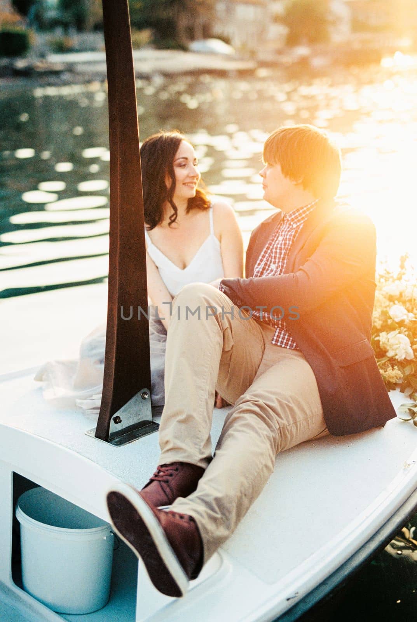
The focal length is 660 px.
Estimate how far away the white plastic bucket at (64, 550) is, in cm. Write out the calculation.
Endpoints: (58, 496), (58, 613)
Physical size ≈ 31.9 cm
Size in pixels = 613 − 496 = 117 px
Depth = focal length × physical size ÷ size in pixels = 660 × 31.9 ÷ 117 = 179.9 cm
